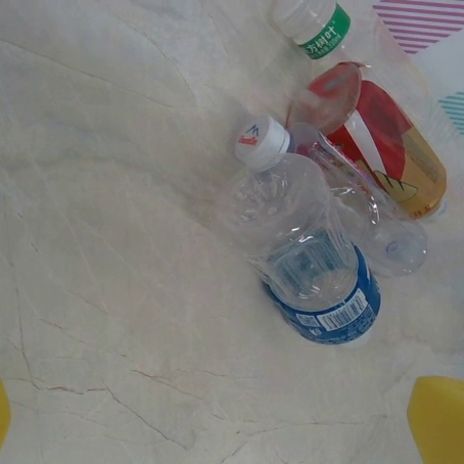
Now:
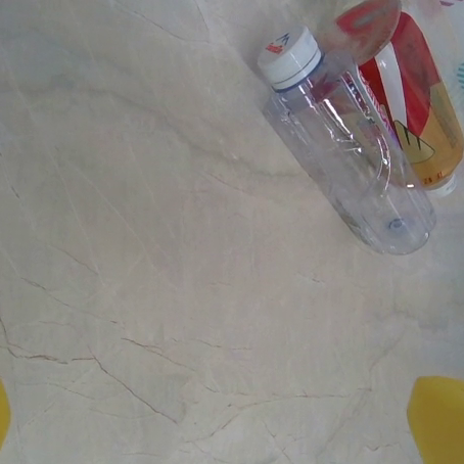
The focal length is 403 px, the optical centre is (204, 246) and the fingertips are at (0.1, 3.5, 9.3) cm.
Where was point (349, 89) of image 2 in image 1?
[321, 155]
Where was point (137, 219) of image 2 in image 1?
[140, 263]
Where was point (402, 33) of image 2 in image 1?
[365, 98]
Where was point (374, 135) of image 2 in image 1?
[356, 186]
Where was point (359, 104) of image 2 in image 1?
[334, 162]
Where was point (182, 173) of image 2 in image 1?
[178, 220]
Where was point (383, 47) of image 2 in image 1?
[350, 115]
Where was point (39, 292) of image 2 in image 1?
[57, 331]
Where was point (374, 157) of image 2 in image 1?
[361, 202]
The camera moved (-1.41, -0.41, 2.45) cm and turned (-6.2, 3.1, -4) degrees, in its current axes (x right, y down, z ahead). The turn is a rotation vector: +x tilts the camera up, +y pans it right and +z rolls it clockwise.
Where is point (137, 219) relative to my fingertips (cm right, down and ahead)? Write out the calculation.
In image 1: (140, 263)
Lens distortion: small
Corrected for the turn = (140, 263) rotated by (6.2, -3.1, 4) degrees = (118, 214)
Disparity in x = 118 − 137 = -19 px
Pixels from centre = 118 − 204 = -86 px
Depth = (focal length × move right − pixels from centre × move ahead) ÷ disparity = (403 × (-1.41) − (-86) × 2.45) ÷ (-19) = (-568.23 − (-210.7)) ÷ (-19) = -357.53 ÷ (-19) = 18.8 cm
Right of the camera = (x − centre x) × depth ÷ focal length = (137 − 204) × 18.8 ÷ 403 = -3.1 cm
Down from the camera = (y − centre y) × depth ÷ focal length = (219 − 246) × 18.8 ÷ 403 = -1.3 cm
Offset = (right, down, depth) − fingertips = (-3.1, -1.3, 18.8) − (0.1, 3.5, 9.3) = (-3.2, -4.8, 9.5) cm
Would closing now pinch that exact spot? no
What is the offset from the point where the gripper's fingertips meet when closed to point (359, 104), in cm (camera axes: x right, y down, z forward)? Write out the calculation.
In image 1: (334, 162)
Lens distortion: small
Corrected for the turn = (334, 162) rotated by (6.2, -3.1, 4) degrees = (321, 126)
Disparity in x = 321 − 359 = -38 px
Pixels from centre = 321 − 204 = 117 px
Depth = (focal length × move right − pixels from centre × move ahead) ÷ disparity = (403 × (-1.41) − 117 × 2.45) ÷ (-38) = (-568.23 − 286.65) ÷ (-38) = -854.88 ÷ (-38) = 22.5 cm
Right of the camera = (x − centre x) × depth ÷ focal length = (359 − 204) × 22.5 ÷ 403 = 8.7 cm
Down from the camera = (y − centre y) × depth ÷ focal length = (104 − 246) × 22.5 ÷ 403 = -7.9 cm
Offset = (right, down, depth) − fingertips = (8.7, -7.9, 22.5) − (0.1, 3.5, 9.3) = (8.6, -11.4, 13.2) cm
Would closing now pinch that exact spot? no
